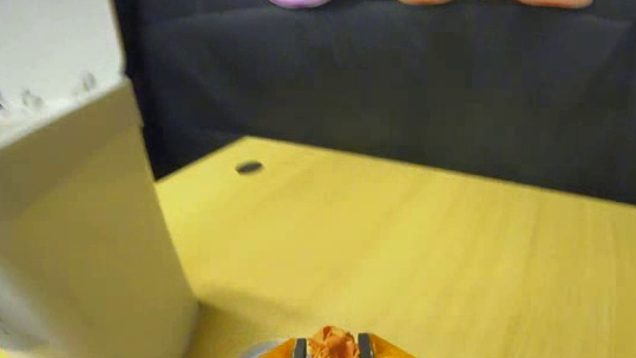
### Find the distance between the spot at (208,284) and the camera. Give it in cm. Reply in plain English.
Close to 41.6 cm.

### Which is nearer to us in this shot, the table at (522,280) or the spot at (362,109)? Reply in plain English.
That would be the table at (522,280).

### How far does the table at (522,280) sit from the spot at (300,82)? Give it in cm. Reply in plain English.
Around 63.3 cm, point to point.

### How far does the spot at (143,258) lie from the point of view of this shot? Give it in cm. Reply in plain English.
Close to 27.0 cm.

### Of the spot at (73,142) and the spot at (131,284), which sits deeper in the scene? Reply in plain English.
That would be the spot at (131,284).

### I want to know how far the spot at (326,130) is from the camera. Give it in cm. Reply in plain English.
It's about 82.8 cm away.

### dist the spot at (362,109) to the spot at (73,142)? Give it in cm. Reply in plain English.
About 62.5 cm apart.

